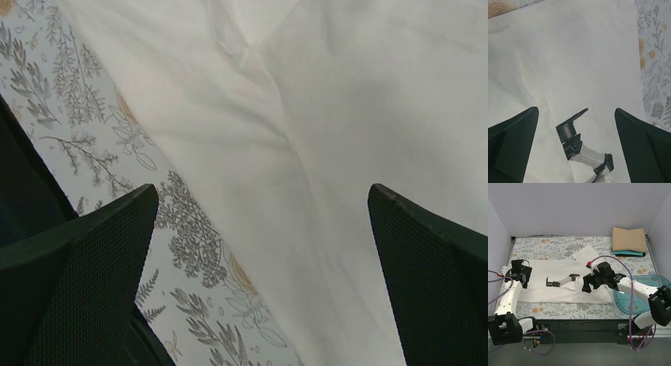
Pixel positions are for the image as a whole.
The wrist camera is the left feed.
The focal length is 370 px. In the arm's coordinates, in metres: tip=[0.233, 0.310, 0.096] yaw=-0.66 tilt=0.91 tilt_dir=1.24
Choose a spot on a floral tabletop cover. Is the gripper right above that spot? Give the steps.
Floral tabletop cover: pixel (86, 131)
Going straight down, the gripper lands at: (315, 172)
Error right in the image: about -0.187 m
Error up in the image: about 0.026 m
Image right, in the arm's axes = (cos(yaw), sin(yaw)) = (cos(-0.66), sin(-0.66)) = (0.790, -0.613)
Image up, in the arm's axes = (-sin(yaw), cos(yaw)) = (0.613, 0.790)
Move = error right * image right + error up * image up = -0.187 * (0.790, -0.613) + 0.026 * (0.613, 0.790) = (-0.132, 0.135) m
New position = tip + move = (0.233, 0.310) + (-0.132, 0.135) = (0.101, 0.445) m
Distance to move = sqrt((-0.132)^2 + 0.135^2) = 0.189 m
Lined up (within 0.02 m)? 0.189 >= 0.02, so no
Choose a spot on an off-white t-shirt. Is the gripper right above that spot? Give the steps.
Off-white t-shirt: pixel (387, 103)
Going straight down, the gripper lands at: (315, 172)
Error right in the image: about 0.042 m
Error up in the image: about 0.041 m
Image right, in the arm's axes = (cos(yaw), sin(yaw)) = (cos(-0.66), sin(-0.66)) = (0.790, -0.613)
Image up, in the arm's axes = (-sin(yaw), cos(yaw)) = (0.613, 0.790)
Move = error right * image right + error up * image up = 0.042 * (0.790, -0.613) + 0.041 * (0.613, 0.790) = (0.058, 0.007) m
New position = tip + move = (0.233, 0.310) + (0.058, 0.007) = (0.291, 0.317) m
Distance to move = sqrt(0.058^2 + 0.007^2) = 0.058 m
Lined up (within 0.02 m)? 0.058 >= 0.02, so no
